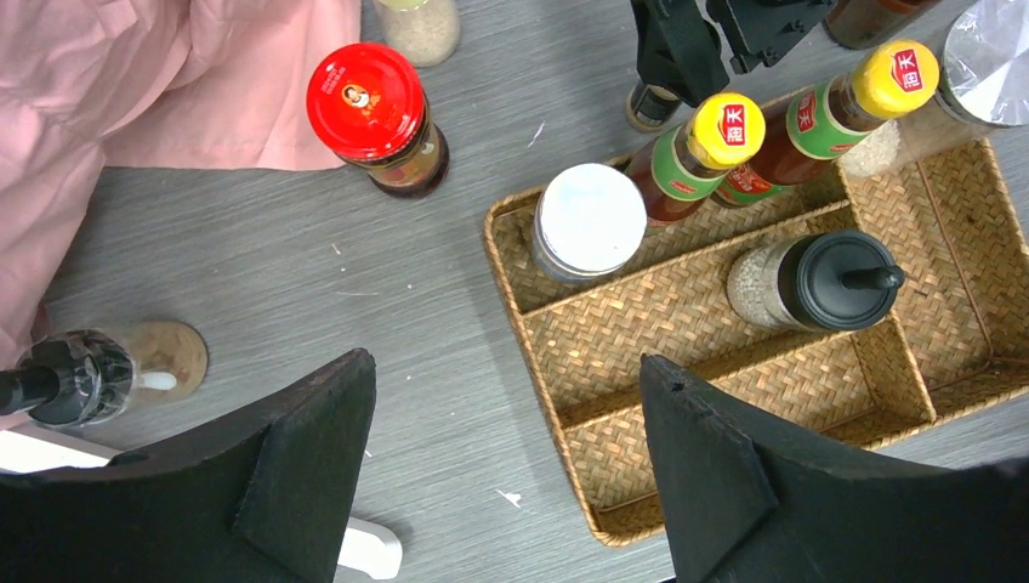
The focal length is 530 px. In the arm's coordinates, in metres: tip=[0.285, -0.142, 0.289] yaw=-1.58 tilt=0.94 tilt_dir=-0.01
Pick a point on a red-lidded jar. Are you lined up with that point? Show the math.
Red-lidded jar: pixel (369, 115)
Going straight down, the gripper lands at: (511, 338)
Error right in the picture ~ -0.077 m
Error up in the picture ~ 0.125 m
Picture right, in the arm's axes = (cos(yaw), sin(yaw)) = (cos(-1.58), sin(-1.58)) = (-0.009, -1.000)
Picture up, in the arm's axes = (-sin(yaw), cos(yaw)) = (1.000, -0.009)
Move = error right * picture right + error up * picture up = -0.077 * (-0.009, -1.000) + 0.125 * (1.000, -0.009) = (0.126, 0.076) m
New position = tip + move = (0.285, -0.142) + (0.126, 0.076) = (0.411, -0.066) m
Distance to move = sqrt(0.126**2 + 0.076**2) = 0.147 m
Lined up (within 0.02 m)? 0.147 >= 0.02, so no
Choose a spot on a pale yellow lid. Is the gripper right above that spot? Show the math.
Pale yellow lid: pixel (894, 79)
Going straight down, the gripper lands at: (511, 338)
Error right in the picture ~ 0.173 m
Error up in the picture ~ 0.119 m
Picture right, in the arm's axes = (cos(yaw), sin(yaw)) = (cos(-1.58), sin(-1.58)) = (-0.009, -1.000)
Picture up, in the arm's axes = (-sin(yaw), cos(yaw)) = (1.000, -0.009)
Move = error right * picture right + error up * picture up = 0.173 * (-0.009, -1.000) + 0.119 * (1.000, -0.009) = (0.117, -0.174) m
New position = tip + move = (0.285, -0.142) + (0.117, -0.174) = (0.402, -0.316) m
Distance to move = sqrt(0.117**2 + (-0.174)**2) = 0.210 m
Lined up (within 0.02 m)? 0.210 >= 0.02, so no
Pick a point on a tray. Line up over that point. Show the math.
Tray: pixel (876, 383)
Going straight down, the gripper lands at: (511, 338)
Error right in the picture ~ 0.285 m
Error up in the picture ~ -0.035 m
Picture right, in the arm's axes = (cos(yaw), sin(yaw)) = (cos(-1.58), sin(-1.58)) = (-0.009, -1.000)
Picture up, in the arm's axes = (-sin(yaw), cos(yaw)) = (1.000, -0.009)
Move = error right * picture right + error up * picture up = 0.285 * (-0.009, -1.000) + (-0.035) * (1.000, -0.009) = (-0.038, -0.285) m
New position = tip + move = (0.285, -0.142) + (-0.038, -0.285) = (0.247, -0.427) m
Distance to move = sqrt((-0.038)**2 + (-0.285)**2) = 0.288 m
Already lined up (within 0.02 m)? 0.288 >= 0.02, so no
